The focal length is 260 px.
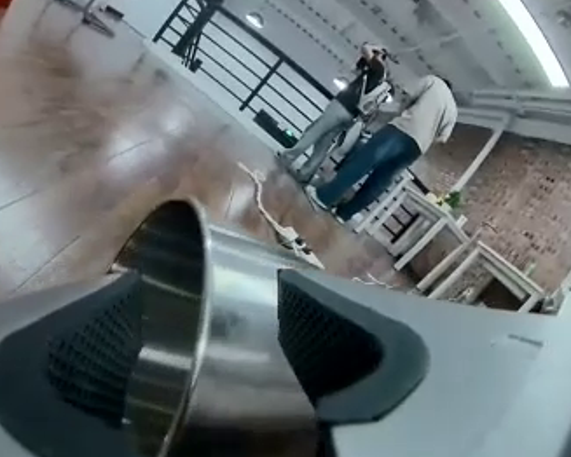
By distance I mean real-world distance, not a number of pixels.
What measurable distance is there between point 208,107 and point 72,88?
1677 millimetres

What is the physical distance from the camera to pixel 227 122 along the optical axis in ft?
7.154

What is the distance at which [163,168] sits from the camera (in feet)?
2.135

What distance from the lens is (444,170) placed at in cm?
401.3

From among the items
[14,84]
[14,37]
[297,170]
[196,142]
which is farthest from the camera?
[297,170]

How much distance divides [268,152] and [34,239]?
2381 millimetres

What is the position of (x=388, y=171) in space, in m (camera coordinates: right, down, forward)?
(0.855, -0.427, 2.175)

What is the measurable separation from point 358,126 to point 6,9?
272.3 cm

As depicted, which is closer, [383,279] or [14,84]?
[14,84]

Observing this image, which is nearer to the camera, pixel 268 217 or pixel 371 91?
pixel 268 217

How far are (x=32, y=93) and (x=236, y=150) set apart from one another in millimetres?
1186

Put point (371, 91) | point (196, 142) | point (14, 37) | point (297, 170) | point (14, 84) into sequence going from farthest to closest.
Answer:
point (297, 170)
point (371, 91)
point (196, 142)
point (14, 37)
point (14, 84)

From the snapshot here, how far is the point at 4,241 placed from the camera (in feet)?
0.679

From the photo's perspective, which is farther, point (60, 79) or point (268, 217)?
point (268, 217)

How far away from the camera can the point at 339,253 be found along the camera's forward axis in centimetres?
148.3

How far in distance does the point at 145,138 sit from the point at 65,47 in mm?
613

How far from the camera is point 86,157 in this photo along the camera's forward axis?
0.415m

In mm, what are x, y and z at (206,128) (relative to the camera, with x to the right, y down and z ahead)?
(-443, -573, 1402)

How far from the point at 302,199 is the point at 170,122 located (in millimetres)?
1147

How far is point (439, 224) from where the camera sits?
2674mm

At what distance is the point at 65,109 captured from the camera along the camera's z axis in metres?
0.439

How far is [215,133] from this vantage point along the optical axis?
1.464m

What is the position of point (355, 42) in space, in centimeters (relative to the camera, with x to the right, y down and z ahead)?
(178.6, -392.2, 499.8)
